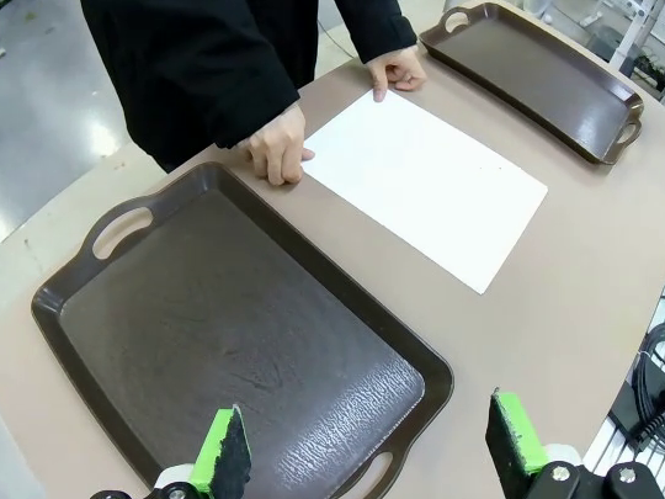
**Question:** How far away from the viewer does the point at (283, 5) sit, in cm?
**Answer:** Depth: 60.7 centimeters.

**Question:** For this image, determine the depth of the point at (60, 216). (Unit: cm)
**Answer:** The camera is 156.0 centimeters from the point at (60, 216).

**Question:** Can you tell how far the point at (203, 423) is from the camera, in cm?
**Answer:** Depth: 39.6 centimeters.

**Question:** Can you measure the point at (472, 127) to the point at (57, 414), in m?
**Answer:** Approximately 0.660 meters.

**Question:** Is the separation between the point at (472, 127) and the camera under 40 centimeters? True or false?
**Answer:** False.

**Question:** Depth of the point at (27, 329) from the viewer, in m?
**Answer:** Maybe 0.432 meters.

